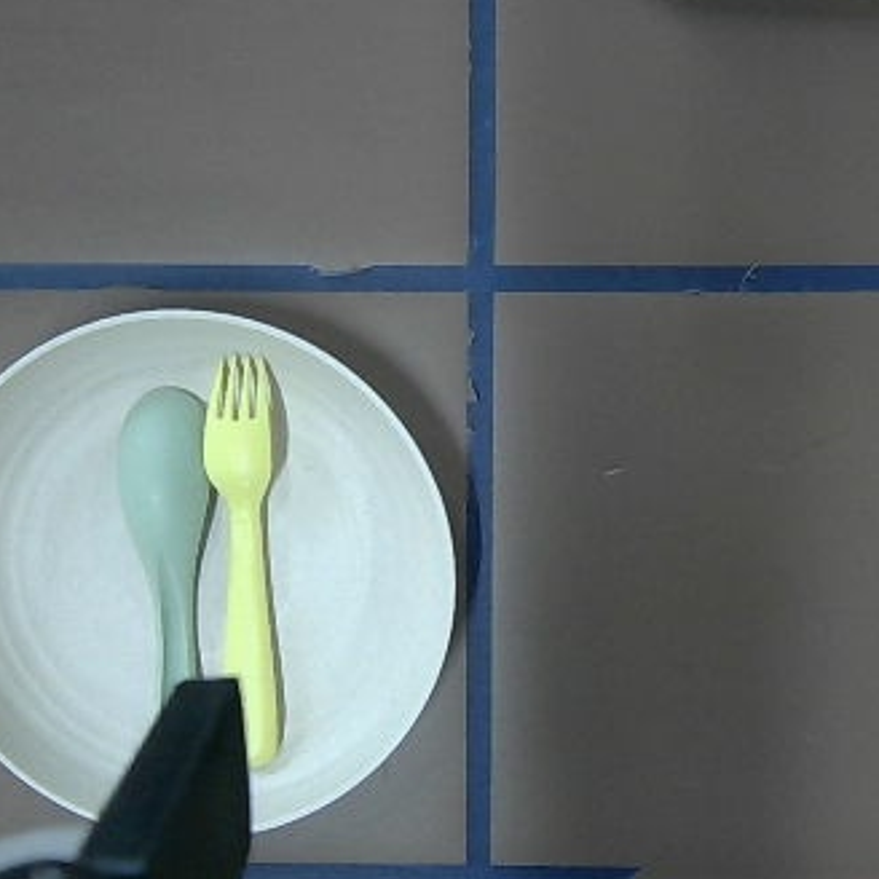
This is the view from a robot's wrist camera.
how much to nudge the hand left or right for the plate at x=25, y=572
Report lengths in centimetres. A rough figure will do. 21 centimetres to the left to line up with the plate at x=25, y=572.
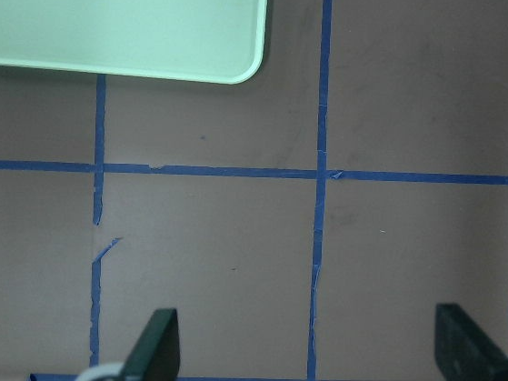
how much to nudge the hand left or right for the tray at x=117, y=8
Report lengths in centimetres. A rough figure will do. 18 centimetres to the left to line up with the tray at x=117, y=8.
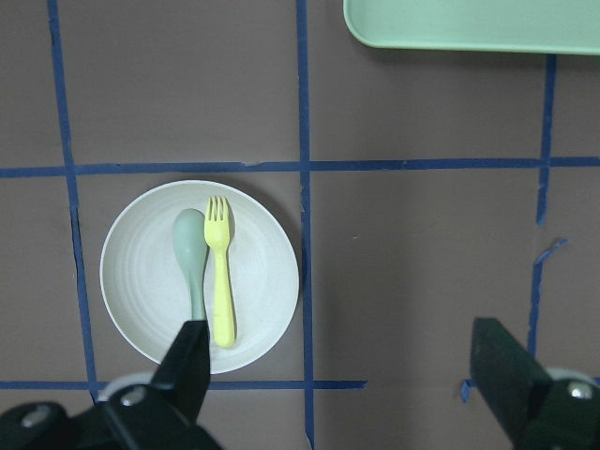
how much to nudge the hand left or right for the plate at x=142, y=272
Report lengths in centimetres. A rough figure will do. 19 centimetres to the left to line up with the plate at x=142, y=272.
